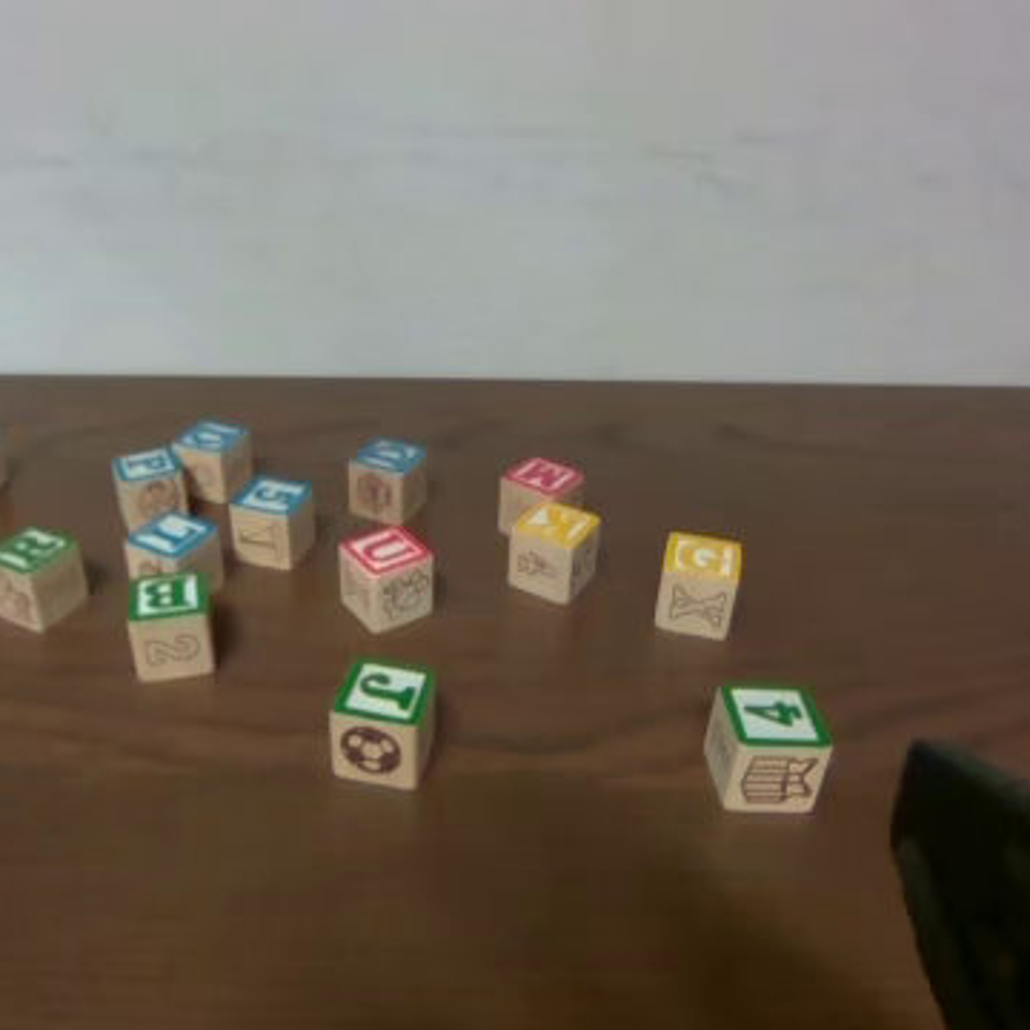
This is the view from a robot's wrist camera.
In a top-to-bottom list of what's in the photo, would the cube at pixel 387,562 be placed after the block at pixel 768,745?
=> no
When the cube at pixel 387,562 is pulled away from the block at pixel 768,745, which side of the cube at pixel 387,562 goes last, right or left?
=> right
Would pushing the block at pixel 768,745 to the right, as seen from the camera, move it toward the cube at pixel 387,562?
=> no
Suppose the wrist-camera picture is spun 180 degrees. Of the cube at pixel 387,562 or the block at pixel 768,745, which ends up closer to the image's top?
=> the block
